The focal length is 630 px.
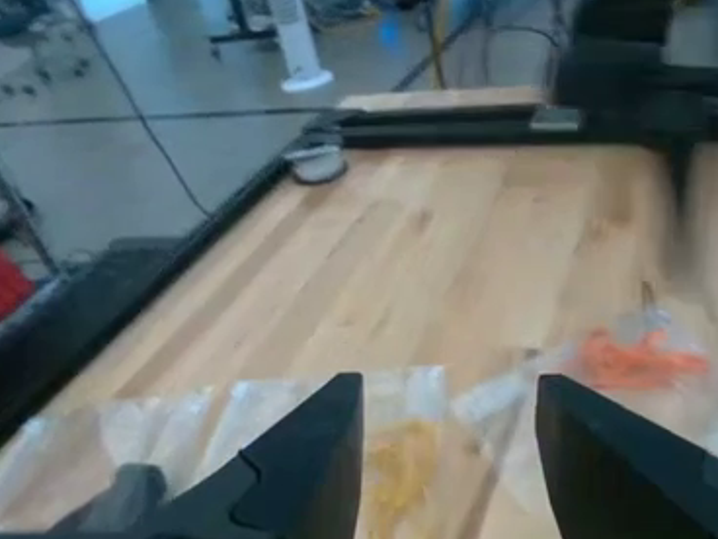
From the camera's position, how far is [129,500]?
37.7 centimetres

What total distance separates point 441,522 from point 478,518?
0.020 metres

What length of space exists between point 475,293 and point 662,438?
425 mm

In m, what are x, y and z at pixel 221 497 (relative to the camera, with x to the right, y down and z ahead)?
(-0.014, 0.023, 0.063)

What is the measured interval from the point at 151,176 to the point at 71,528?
2933 millimetres

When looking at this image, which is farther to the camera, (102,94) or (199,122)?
(102,94)

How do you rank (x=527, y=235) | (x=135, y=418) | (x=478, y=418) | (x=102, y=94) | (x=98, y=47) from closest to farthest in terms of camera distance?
1. (x=478, y=418)
2. (x=135, y=418)
3. (x=527, y=235)
4. (x=102, y=94)
5. (x=98, y=47)

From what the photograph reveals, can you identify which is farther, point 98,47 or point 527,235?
point 98,47

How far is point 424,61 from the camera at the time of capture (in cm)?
360.6

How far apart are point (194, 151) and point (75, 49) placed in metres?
2.661

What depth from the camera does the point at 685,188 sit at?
24.9 cm

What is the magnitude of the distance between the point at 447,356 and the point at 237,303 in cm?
21.2

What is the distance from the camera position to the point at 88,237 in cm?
268.6

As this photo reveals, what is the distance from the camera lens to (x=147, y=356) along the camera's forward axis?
1.749 ft

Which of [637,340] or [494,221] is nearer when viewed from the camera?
[637,340]

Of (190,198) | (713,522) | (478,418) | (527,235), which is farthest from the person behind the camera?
(190,198)

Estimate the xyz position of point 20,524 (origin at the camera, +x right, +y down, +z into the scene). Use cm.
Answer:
(-21.6, 16.3, 40.7)

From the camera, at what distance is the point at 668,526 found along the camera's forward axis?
0.062 metres

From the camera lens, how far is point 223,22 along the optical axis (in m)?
5.231

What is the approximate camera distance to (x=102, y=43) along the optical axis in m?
5.218

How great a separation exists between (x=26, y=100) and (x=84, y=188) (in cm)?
238.8

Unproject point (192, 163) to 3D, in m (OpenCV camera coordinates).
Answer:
(-0.806, -0.514, 3.151)

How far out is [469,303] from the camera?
48.9 cm
